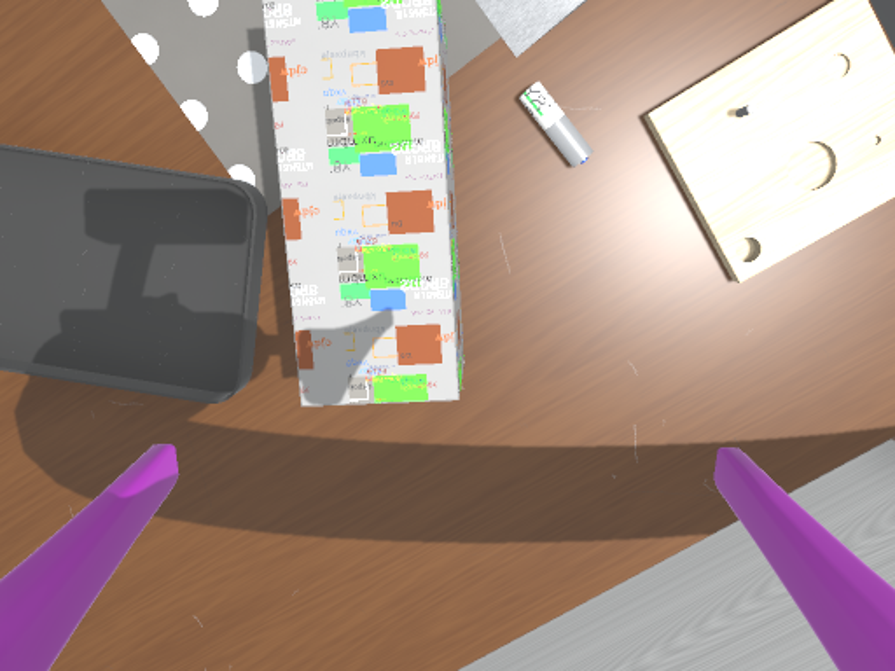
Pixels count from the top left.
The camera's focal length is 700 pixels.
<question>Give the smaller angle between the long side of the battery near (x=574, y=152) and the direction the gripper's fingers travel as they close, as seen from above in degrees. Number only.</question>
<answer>50</answer>
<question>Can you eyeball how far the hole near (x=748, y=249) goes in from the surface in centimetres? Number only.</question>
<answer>1.1</answer>
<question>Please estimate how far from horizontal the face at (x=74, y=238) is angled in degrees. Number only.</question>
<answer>0</answer>
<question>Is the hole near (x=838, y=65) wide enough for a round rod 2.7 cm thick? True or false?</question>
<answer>False</answer>
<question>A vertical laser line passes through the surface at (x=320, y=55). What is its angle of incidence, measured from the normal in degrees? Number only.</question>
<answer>0</answer>
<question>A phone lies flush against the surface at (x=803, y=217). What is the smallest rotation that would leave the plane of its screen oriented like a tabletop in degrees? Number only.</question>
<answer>0</answer>
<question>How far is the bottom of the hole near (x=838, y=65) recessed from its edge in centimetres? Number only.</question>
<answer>0.3</answer>
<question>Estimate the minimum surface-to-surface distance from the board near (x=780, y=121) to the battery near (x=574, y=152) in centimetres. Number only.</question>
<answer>3.5</answer>
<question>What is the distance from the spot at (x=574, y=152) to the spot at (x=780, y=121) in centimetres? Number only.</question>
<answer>11.4</answer>
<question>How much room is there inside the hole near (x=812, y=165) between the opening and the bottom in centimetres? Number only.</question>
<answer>0.6</answer>
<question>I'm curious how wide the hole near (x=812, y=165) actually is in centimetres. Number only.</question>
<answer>2.7</answer>
